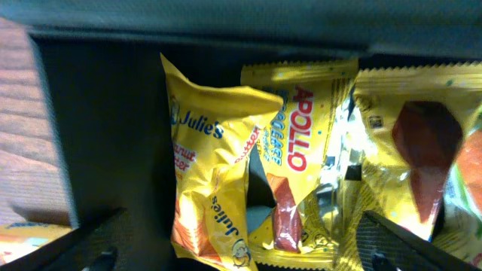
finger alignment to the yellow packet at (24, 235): Left by 15.9 centimetres, down by 7.2 centimetres.
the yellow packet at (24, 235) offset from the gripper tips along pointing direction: 5.6 centimetres.
